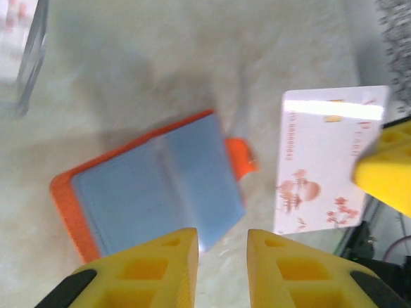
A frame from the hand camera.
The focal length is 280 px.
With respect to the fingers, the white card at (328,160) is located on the right.
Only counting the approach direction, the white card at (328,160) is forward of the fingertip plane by 5.8 cm.
